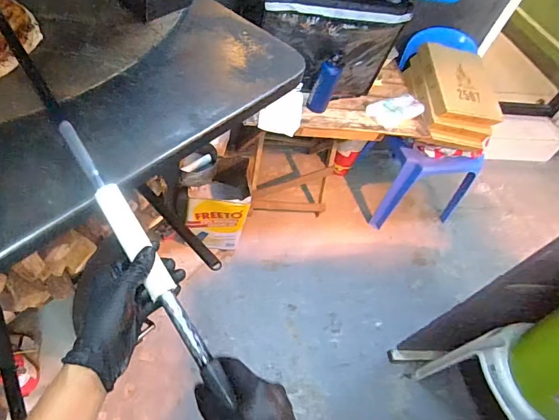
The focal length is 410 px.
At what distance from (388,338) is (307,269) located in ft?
1.29

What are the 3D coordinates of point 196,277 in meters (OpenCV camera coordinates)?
(-0.351, 0.275, 1.688)

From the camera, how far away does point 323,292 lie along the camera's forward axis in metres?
1.79

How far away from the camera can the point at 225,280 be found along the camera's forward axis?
1.66 metres

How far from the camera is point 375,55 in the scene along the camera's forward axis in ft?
4.63

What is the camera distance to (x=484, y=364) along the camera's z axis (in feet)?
4.55

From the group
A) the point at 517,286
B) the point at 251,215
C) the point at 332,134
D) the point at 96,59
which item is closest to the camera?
the point at 96,59

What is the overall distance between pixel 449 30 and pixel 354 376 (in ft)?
4.60

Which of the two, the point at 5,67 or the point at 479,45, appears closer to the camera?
the point at 5,67

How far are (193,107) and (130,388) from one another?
1162 millimetres

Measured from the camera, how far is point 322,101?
138.3cm

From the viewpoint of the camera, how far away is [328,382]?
156.1 cm

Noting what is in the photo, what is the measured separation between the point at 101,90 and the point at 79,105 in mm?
52

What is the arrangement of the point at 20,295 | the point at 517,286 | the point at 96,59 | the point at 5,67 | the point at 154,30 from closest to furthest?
the point at 5,67
the point at 96,59
the point at 154,30
the point at 20,295
the point at 517,286

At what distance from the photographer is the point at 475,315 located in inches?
54.87

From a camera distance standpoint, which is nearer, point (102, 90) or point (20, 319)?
point (102, 90)

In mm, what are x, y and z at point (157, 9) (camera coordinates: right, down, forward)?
(-243, -401, 744)

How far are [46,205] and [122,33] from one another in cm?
41.6

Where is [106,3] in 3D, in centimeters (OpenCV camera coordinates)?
(-36.4, -43.7, 76.7)

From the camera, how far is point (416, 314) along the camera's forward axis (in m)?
1.85

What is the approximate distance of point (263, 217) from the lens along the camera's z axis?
1824 mm

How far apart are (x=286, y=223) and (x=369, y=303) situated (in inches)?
18.51

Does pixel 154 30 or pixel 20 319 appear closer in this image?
pixel 154 30
